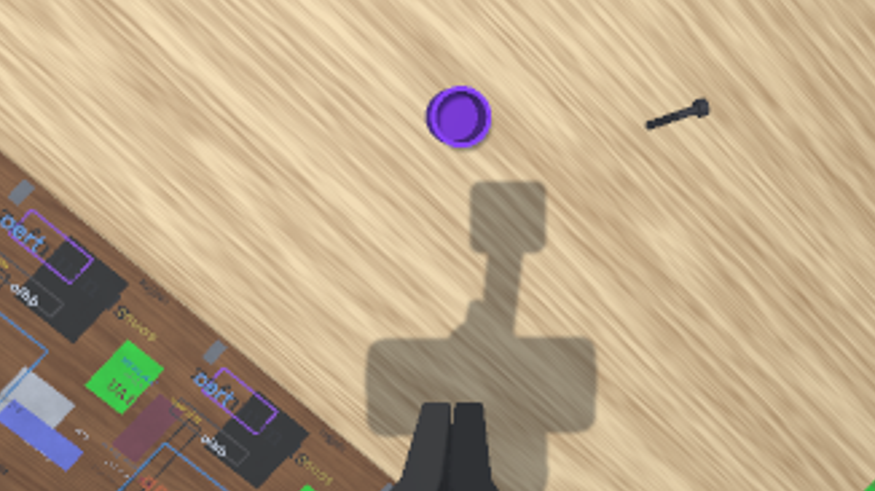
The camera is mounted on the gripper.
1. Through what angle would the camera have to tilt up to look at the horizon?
80°
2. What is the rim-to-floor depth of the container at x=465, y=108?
36 millimetres
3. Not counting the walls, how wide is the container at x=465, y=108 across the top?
28 millimetres
